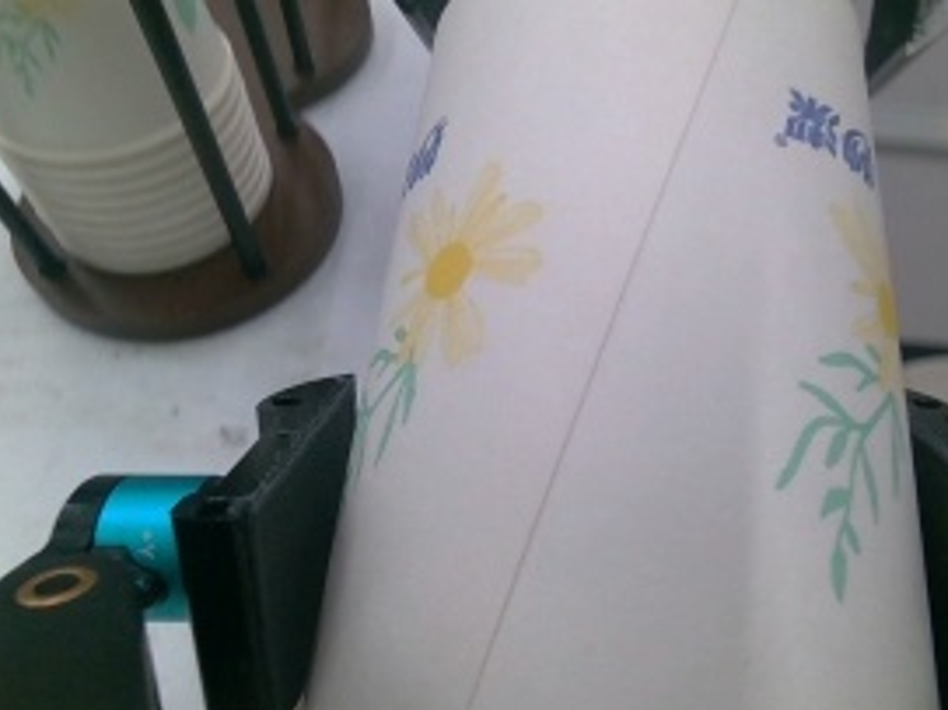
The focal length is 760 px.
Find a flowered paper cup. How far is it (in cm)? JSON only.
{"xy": [627, 456], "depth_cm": 6.0}
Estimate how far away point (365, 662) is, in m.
0.065
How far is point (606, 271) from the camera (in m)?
0.063
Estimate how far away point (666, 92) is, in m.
0.068
